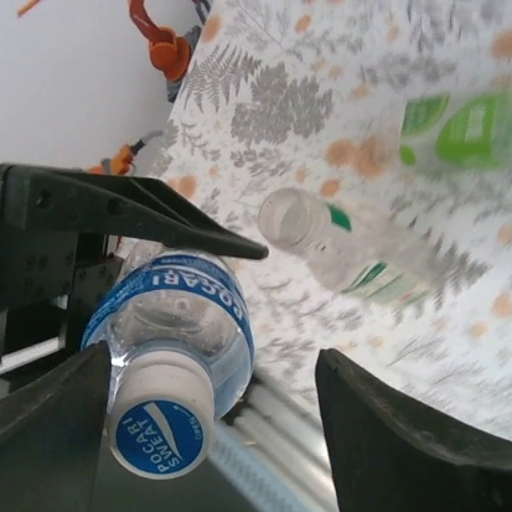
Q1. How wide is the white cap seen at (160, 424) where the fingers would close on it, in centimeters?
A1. The white cap seen at (160, 424): about 2.8 cm.

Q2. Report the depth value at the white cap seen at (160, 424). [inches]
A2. 5.2 in or so.

